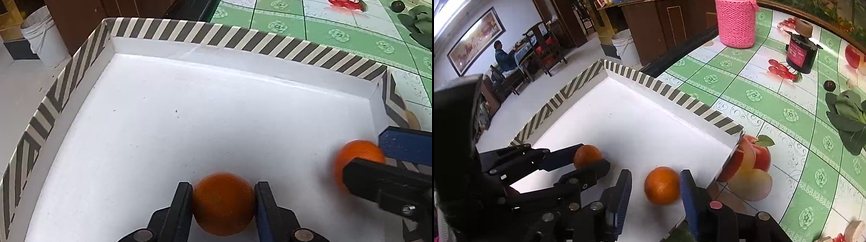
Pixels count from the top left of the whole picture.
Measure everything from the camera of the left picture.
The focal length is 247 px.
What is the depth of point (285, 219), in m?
0.090
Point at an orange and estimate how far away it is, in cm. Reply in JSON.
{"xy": [224, 203], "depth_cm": 10.4}
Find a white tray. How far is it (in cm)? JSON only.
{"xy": [163, 119], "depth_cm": 15.6}
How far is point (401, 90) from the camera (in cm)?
18.6
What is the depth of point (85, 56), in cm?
14.9
